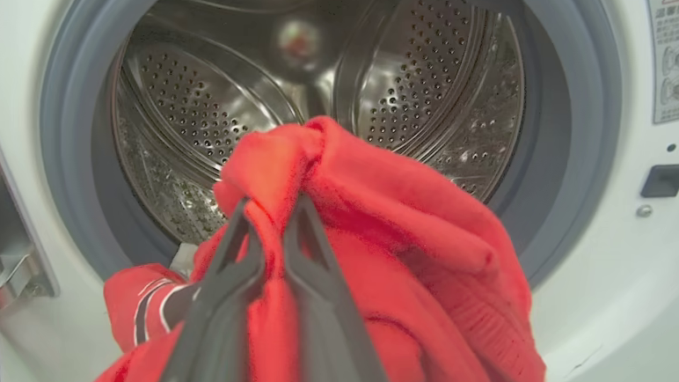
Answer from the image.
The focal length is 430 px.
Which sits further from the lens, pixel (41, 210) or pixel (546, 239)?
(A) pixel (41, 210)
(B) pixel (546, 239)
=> (B)
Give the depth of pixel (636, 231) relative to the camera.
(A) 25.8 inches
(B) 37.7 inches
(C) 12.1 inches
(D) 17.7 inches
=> (C)
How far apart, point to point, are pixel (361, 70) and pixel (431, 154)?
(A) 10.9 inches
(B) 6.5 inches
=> (B)
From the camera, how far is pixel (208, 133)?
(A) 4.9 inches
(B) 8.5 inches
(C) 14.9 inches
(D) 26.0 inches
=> (D)
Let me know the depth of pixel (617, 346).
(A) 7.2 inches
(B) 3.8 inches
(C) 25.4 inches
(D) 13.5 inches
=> (D)
